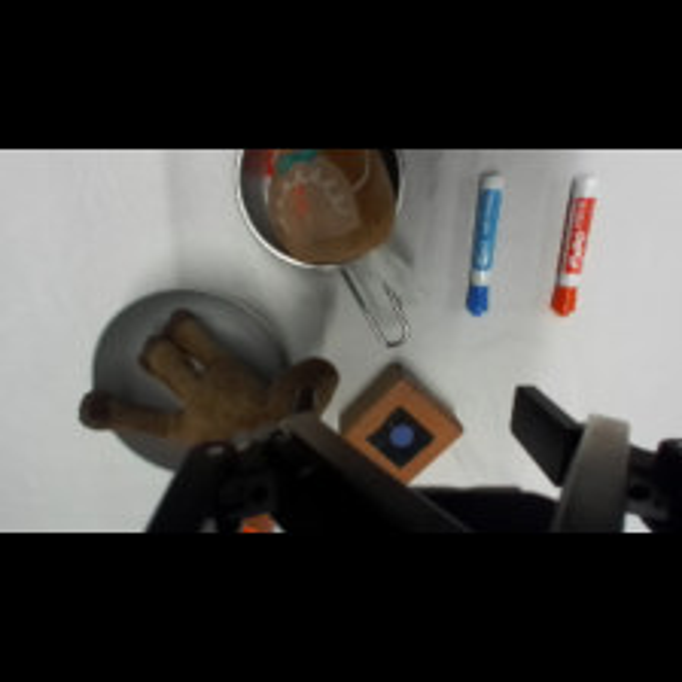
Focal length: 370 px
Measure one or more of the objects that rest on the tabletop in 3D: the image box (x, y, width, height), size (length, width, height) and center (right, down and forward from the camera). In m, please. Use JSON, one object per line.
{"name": "red marker", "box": [551, 177, 49, 140], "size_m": [0.123, 0.021, 0.015], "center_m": [0.214, -0.086, 0.344]}
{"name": "orange wooden block", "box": [341, 365, 122, 119], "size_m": [0.093, 0.090, 0.038], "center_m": [0.060, 0.081, 0.376]}

